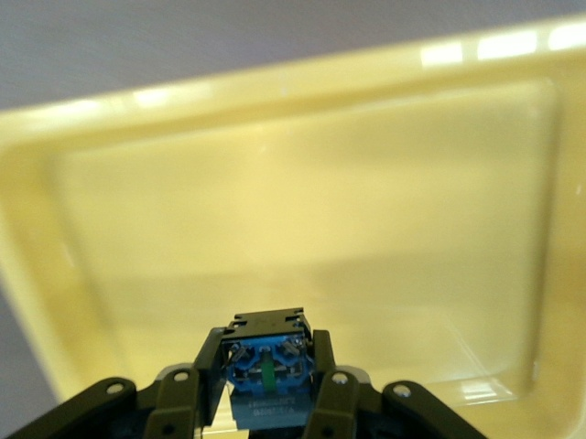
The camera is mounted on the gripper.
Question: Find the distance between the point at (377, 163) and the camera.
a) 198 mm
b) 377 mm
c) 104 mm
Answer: a

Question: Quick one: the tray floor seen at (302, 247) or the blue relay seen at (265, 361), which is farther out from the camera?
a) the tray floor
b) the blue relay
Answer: a

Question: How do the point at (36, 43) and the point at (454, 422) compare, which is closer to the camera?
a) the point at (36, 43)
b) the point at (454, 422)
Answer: b

